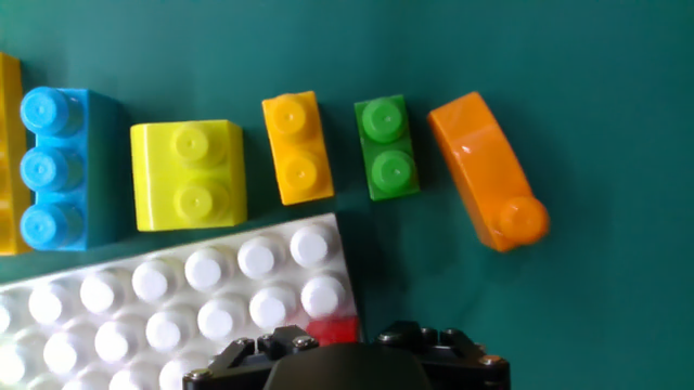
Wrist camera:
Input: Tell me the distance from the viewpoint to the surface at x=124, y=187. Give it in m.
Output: 0.327 metres
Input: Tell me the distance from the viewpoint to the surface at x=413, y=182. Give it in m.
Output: 0.301 metres
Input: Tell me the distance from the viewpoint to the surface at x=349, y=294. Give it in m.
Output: 0.298 metres
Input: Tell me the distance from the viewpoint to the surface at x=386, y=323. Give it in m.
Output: 0.333 metres
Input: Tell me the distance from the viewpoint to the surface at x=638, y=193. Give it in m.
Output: 0.328 metres
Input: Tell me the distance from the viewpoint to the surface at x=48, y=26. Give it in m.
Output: 0.322 metres
